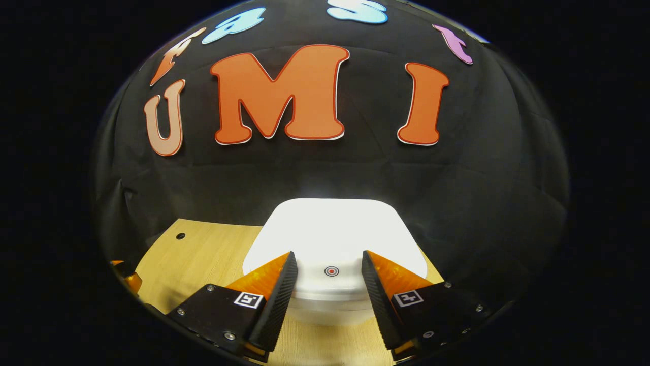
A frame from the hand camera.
For my depth test, please say which of the marked button at pixel (331, 271) and the rigid bin lid at pixel (333, 231) is the farther object.
Answer:
rigid bin lid
How far away does the point at (278, 263) sit from the point where this was shot? Measure in cm. Number only.
Answer:
12
If I'm looking through this camera, how far away is the point at (236, 254)? Measure in cm. Number only.
Answer:
43
